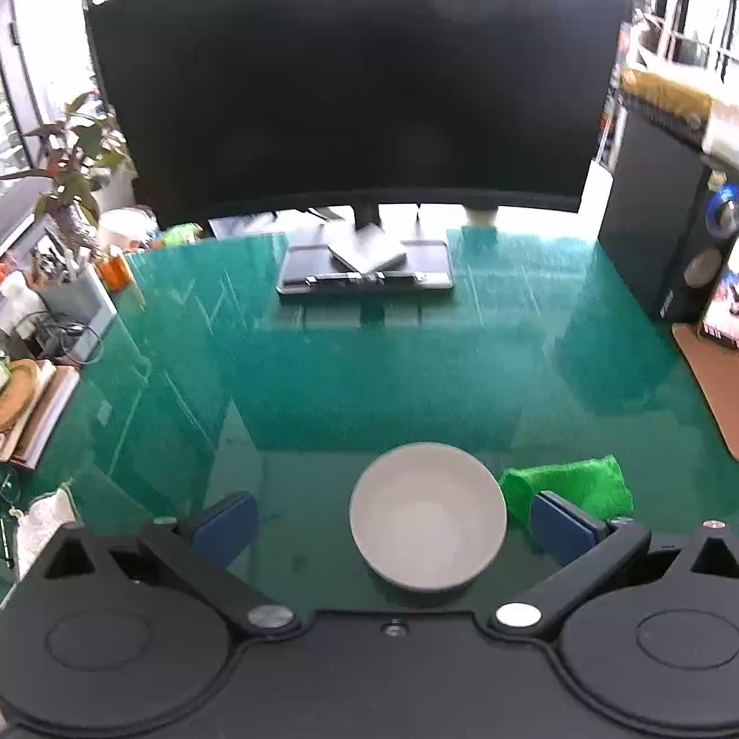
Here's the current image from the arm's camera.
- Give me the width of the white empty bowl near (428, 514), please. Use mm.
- My estimate is 114 mm.
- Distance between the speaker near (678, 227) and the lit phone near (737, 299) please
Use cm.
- It comes to 12.6 cm.
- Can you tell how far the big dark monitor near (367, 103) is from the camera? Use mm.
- That's 345 mm.
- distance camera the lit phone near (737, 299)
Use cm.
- Around 39.3 cm.
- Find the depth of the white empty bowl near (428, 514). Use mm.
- Somewhere near 304 mm.
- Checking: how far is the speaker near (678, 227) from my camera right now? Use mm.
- I'd say 385 mm.
